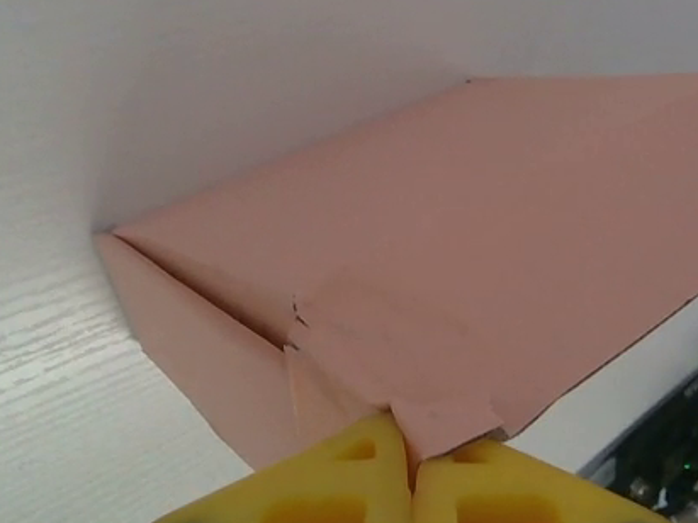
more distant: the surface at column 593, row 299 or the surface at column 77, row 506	surface at column 77, row 506
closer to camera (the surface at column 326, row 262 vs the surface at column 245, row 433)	surface at column 326, row 262
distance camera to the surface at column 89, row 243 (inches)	7.2
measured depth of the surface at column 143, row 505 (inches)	8.7
